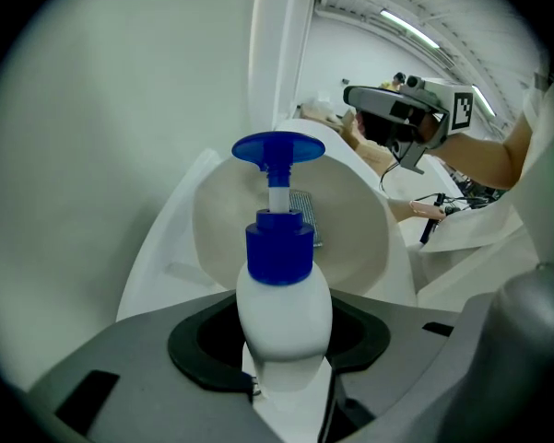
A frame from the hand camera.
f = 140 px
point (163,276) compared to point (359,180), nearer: point (163,276)
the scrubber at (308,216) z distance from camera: 11.1 inches
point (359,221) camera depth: 9.7 inches
